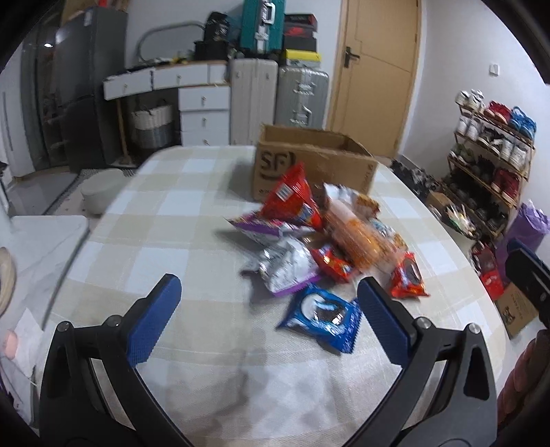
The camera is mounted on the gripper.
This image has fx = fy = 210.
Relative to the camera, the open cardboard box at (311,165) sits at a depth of 43 cm.
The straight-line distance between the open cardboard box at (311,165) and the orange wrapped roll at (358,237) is 20 cm.
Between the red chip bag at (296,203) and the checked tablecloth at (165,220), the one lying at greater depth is the checked tablecloth.
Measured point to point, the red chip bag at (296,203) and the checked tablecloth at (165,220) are 29 cm apart.
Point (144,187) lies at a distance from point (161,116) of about 143 cm.
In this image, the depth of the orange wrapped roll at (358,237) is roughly 30 cm.
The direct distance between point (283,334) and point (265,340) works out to 3 cm.
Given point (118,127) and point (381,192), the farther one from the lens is point (118,127).
